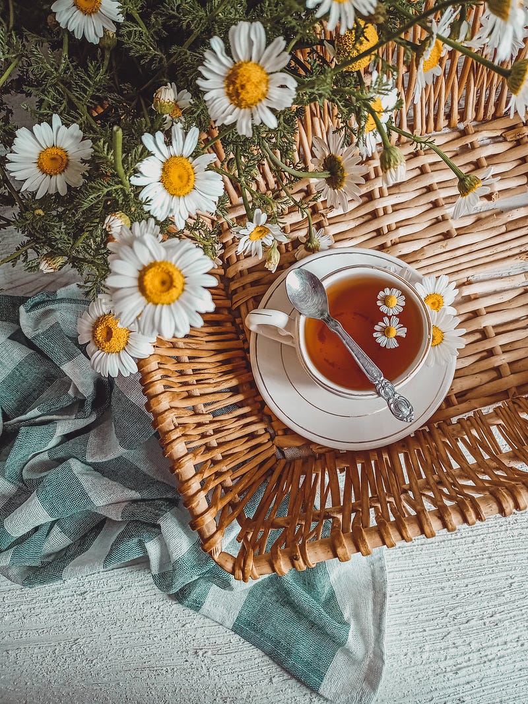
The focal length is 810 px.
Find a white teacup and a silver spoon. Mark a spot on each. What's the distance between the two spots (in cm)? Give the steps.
White teacup: at (297, 321), depth ≈ 54.3 cm
Silver spoon: at (318, 310), depth ≈ 54.3 cm
Gap in the image plane ≈ 1.6 cm
Depth gap = 54.3 - 54.3 = 0.0 cm
Total distance = √(gap in the image plane² + depth gap²) = √(1.6² + 0.0²) = 1.6 cm
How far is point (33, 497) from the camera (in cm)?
66.0
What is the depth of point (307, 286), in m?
0.543
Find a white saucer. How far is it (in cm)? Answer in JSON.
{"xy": [325, 404], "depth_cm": 57.1}
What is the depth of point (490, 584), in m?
0.706
